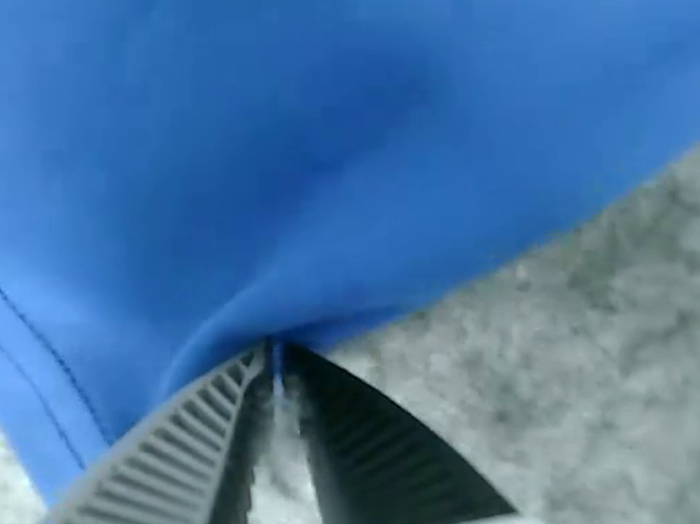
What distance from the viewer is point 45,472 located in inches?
5.46

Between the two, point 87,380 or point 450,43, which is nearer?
point 450,43

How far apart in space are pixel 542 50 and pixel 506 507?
0.244ft

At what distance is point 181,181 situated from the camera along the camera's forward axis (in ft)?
0.380

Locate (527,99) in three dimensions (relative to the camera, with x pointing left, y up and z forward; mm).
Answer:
(-31, 29, 110)

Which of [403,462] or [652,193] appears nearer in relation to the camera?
[403,462]

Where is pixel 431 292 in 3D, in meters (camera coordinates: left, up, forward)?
(-0.016, -0.006, 0.120)

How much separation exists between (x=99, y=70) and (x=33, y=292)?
47mm

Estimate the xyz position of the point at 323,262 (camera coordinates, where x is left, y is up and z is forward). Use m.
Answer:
(0.005, 0.000, 0.117)

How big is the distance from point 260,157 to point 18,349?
0.070 metres

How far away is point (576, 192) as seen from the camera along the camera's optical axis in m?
0.115

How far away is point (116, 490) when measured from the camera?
0.278 feet

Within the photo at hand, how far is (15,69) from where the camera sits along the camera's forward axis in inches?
4.40

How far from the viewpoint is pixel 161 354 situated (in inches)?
4.96

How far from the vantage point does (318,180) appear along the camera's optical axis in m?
0.114

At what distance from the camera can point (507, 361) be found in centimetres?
12.6

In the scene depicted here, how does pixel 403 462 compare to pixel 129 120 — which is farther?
pixel 129 120

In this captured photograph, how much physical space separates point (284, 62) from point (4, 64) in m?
0.052

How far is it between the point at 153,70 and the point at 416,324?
7.1 cm

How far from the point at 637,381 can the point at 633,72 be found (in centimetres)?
6.0

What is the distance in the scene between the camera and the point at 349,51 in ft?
0.360
